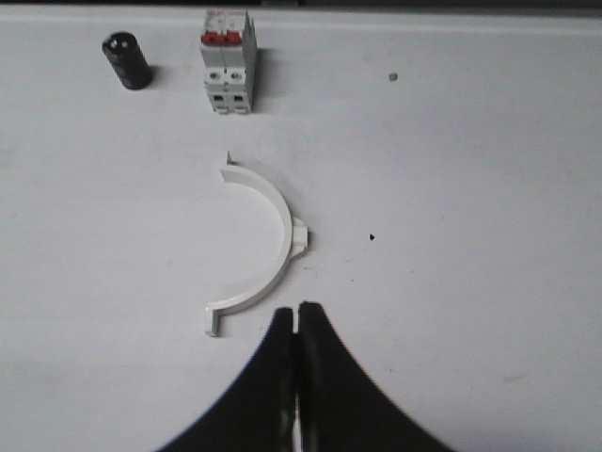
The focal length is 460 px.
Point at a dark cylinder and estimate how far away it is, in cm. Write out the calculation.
Pixel: (122, 51)
Endpoints: (113, 67), (142, 53)
Apparent span = √((142 - 113)² + (67 - 53)²) = 32 px
Real span ≈ 2.8 cm
Depth = focal length · real span / apparent span = 460 · 2.8 / 32 = 40.2 cm
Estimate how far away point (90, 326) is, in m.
0.35
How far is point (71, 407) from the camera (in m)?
0.32
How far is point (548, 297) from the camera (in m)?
0.35
